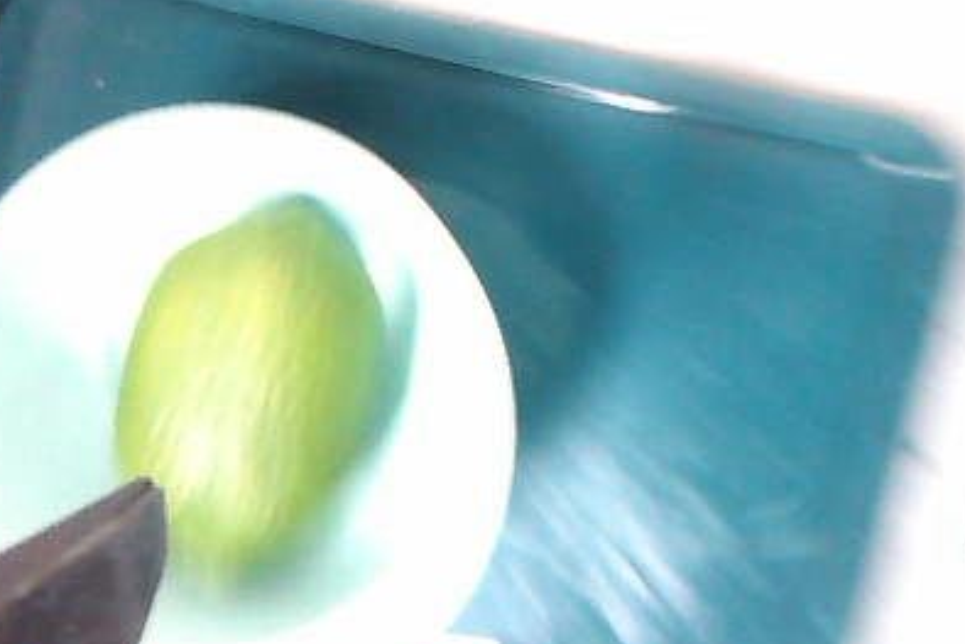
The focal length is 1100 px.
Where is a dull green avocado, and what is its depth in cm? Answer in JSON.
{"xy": [253, 358], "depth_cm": 21.9}
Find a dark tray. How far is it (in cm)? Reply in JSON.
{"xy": [706, 250], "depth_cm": 26.5}
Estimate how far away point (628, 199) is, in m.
0.268
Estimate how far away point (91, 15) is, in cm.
28.4
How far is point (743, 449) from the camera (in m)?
0.262
